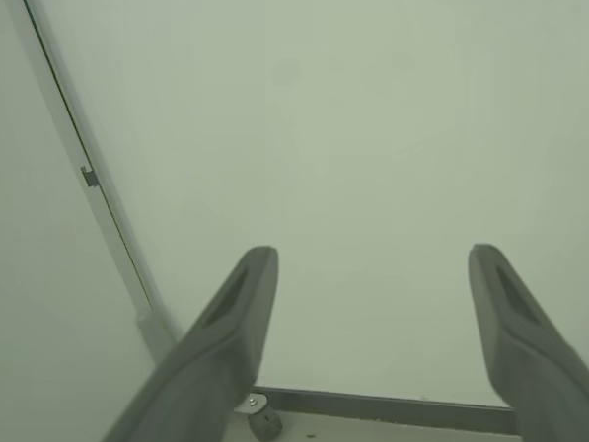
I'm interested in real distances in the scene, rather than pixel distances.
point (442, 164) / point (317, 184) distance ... 18.5 cm
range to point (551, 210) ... 52.7 cm
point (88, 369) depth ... 85.2 cm
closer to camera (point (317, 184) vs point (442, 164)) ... Point (442, 164)
